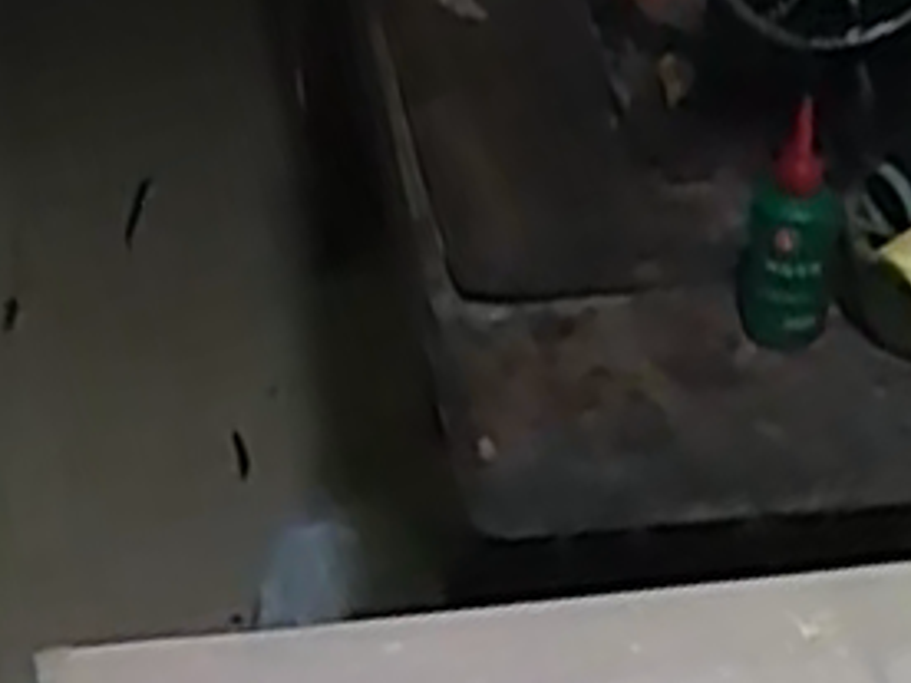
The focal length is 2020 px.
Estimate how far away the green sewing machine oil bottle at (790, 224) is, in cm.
96.5
